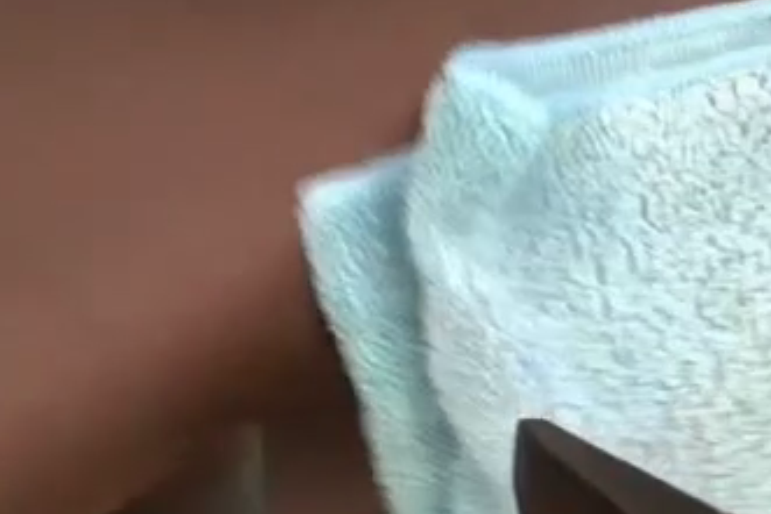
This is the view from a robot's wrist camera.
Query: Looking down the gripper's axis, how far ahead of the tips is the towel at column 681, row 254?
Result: 7.9 centimeters
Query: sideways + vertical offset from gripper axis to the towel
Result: 7.6 centimeters right, 1.1 centimeters up
